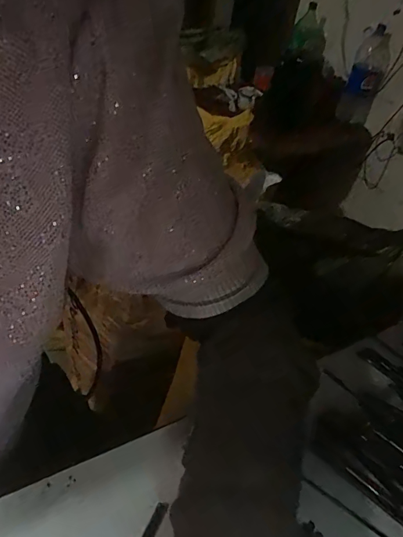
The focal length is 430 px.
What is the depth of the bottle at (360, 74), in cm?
137.4
